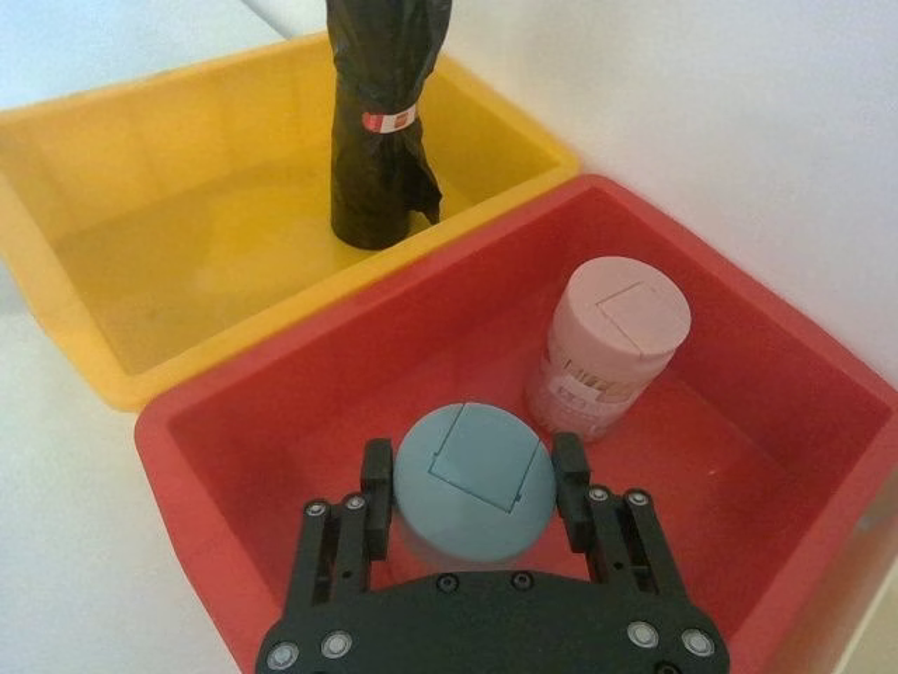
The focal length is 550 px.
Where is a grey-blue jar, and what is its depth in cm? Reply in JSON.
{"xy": [476, 482], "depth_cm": 15.9}
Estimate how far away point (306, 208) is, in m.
0.33
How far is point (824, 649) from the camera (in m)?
0.16
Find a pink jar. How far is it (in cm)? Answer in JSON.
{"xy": [611, 353], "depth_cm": 19.9}
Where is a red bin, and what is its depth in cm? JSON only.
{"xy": [254, 423], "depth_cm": 20.8}
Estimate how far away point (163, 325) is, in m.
0.27
